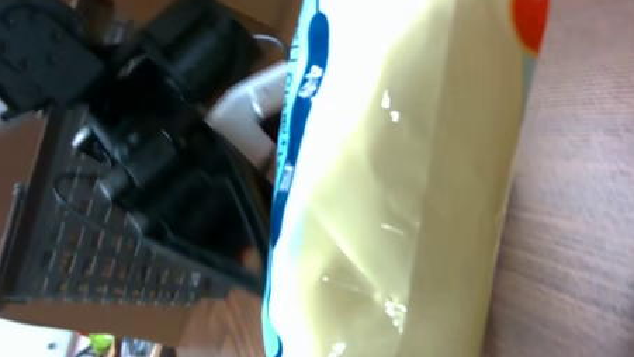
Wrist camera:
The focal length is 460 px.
Given pixel column 484, row 18 and pixel column 238, row 217, the farther one from the lens is pixel column 238, row 217.
The estimated depth of pixel column 591, row 103 from the camera is 18.9 cm.
In this image, pixel column 561, row 40 is behind pixel column 443, row 134 by roughly 14.9 cm.
A string stretched from pixel column 591, row 103 to pixel column 443, row 134 would measure 16.1 cm.
The camera sees pixel column 456, row 295 at a depth of 6.8 cm.
The camera's distance to pixel column 498, row 79 comes out to 6.6 cm.
The vector from pixel column 498, row 79 to pixel column 561, row 40 has a length of 18.4 cm.
